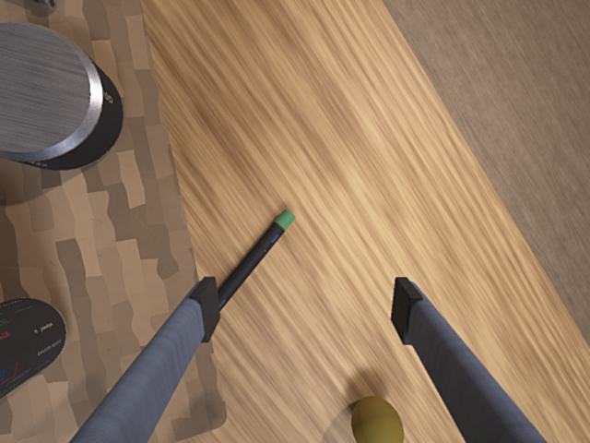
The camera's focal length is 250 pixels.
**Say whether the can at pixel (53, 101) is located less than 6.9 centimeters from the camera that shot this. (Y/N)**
N

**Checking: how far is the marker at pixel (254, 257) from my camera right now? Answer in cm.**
19.0

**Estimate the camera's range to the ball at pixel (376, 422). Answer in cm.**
18.3

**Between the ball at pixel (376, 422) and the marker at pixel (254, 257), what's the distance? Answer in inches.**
6.0

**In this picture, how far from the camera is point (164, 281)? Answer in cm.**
19.0

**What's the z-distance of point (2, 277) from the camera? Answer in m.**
0.172

